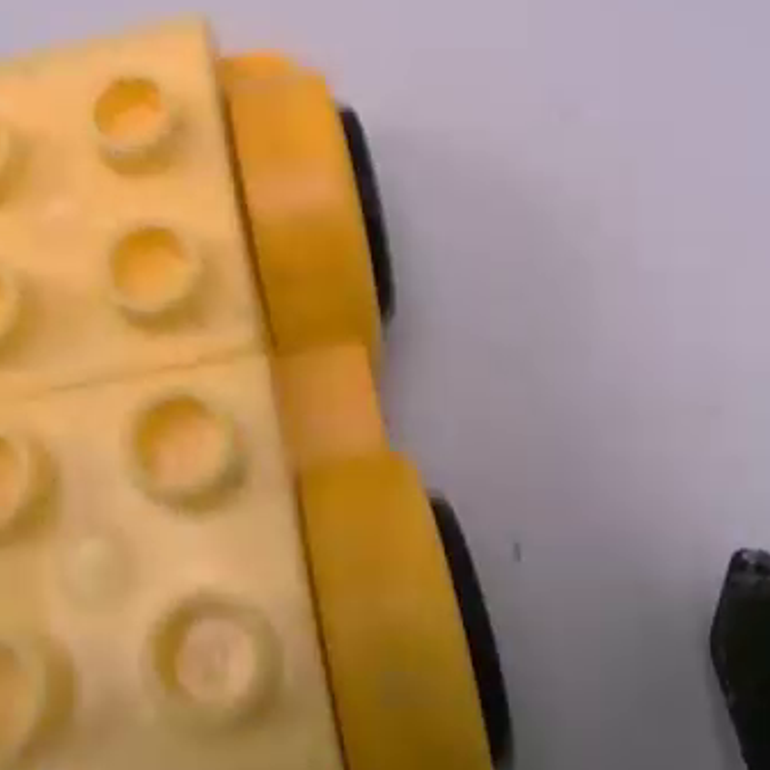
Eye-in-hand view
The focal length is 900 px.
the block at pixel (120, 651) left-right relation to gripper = left
